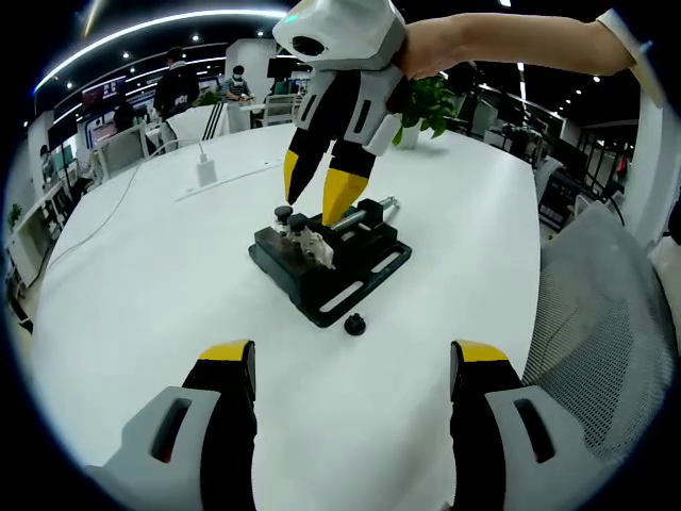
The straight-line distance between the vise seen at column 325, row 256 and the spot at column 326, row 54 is 16.6 centimeters.
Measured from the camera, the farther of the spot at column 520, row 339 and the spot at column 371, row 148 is the spot at column 520, row 339.
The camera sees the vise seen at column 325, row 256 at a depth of 19.9 centimeters.
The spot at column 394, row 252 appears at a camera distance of 27.6 centimeters.
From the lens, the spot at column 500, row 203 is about 45.9 centimeters away.
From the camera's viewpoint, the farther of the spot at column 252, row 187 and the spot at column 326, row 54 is the spot at column 252, row 187.
